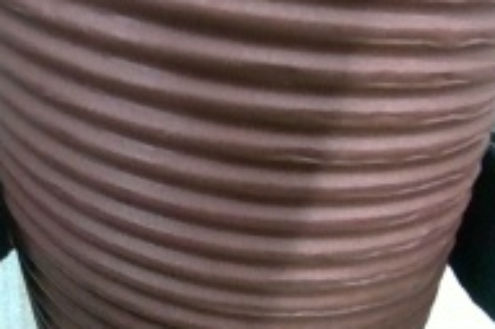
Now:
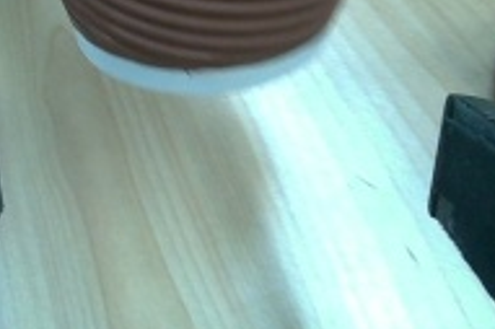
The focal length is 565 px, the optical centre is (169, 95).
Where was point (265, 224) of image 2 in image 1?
hidden
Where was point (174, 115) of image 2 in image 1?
hidden
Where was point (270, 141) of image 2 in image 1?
hidden
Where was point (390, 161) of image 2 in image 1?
hidden
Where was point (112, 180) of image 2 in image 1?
hidden
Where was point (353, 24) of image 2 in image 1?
hidden
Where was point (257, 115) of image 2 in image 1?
hidden
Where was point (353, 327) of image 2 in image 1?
out of view
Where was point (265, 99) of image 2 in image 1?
hidden
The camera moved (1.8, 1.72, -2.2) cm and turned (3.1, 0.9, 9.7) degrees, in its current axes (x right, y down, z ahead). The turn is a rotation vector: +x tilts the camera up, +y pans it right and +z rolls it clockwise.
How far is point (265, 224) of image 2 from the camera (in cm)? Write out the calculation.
Same point in image 1: hidden, so can't triangulate
Depth by eye ≈ 17.7 cm
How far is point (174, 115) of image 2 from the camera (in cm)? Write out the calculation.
Same point in image 1: hidden, so can't triangulate
Depth by eye ≈ 20.0 cm
